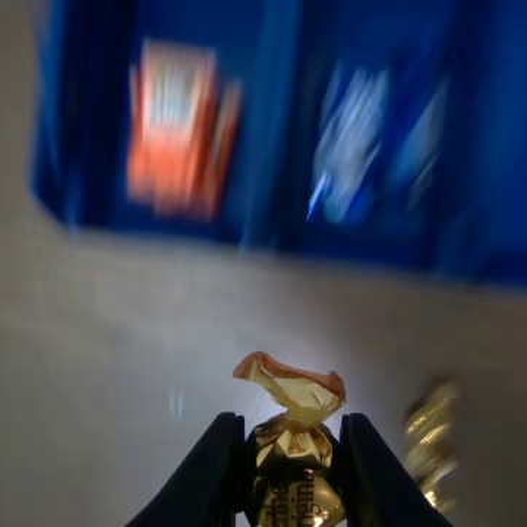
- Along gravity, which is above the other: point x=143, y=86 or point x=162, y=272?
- Point x=143, y=86
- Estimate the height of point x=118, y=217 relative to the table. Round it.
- 3 centimetres
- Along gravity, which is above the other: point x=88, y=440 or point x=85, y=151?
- Point x=85, y=151
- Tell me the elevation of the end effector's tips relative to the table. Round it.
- 20 centimetres
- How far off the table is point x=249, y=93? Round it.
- 3 centimetres
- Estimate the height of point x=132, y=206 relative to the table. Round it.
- 3 centimetres
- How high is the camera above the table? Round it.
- 29 centimetres
